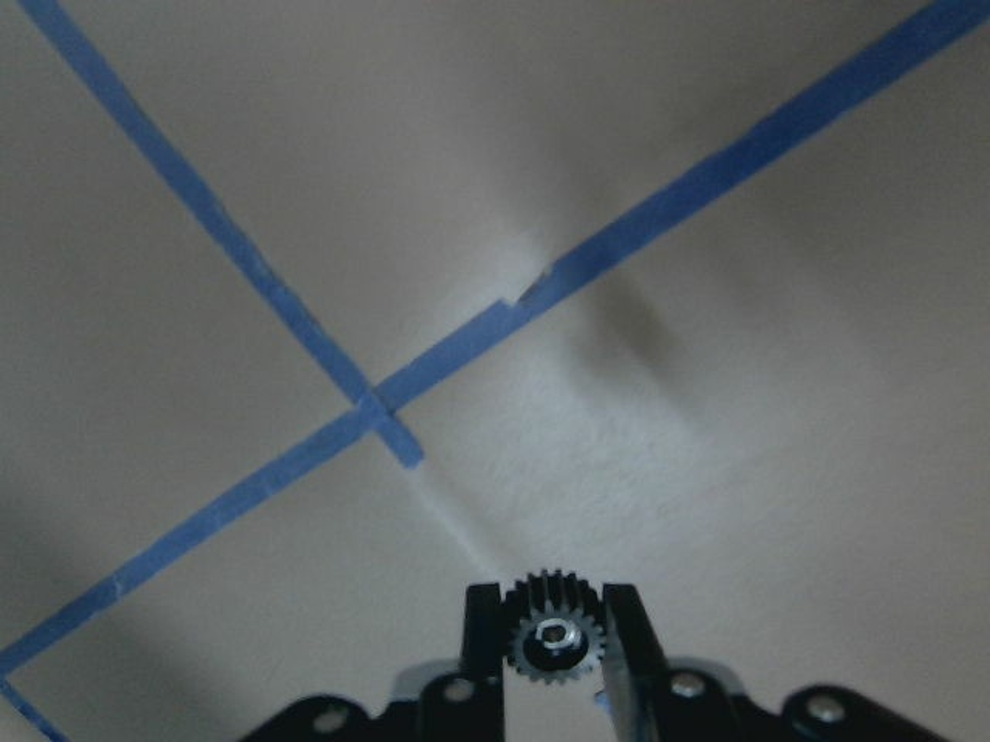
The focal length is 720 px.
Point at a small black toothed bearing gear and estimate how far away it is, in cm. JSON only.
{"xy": [554, 617], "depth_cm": 14.0}
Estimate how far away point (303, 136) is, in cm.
18.9
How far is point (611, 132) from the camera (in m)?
0.173
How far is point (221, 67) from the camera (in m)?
0.186
